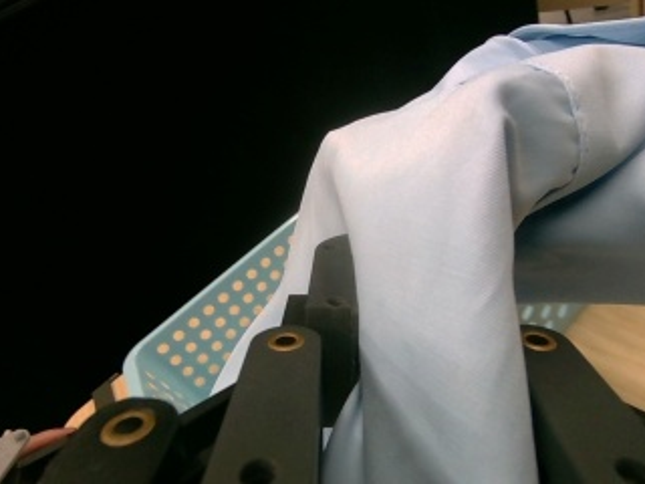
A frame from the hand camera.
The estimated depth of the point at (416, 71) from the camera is 1188 mm.
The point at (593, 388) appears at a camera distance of 62 mm.
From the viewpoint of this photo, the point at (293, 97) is 1107 mm away.
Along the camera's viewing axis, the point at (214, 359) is 376 mm out.
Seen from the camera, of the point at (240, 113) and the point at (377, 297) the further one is the point at (240, 113).
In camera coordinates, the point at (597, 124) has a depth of 82 mm.
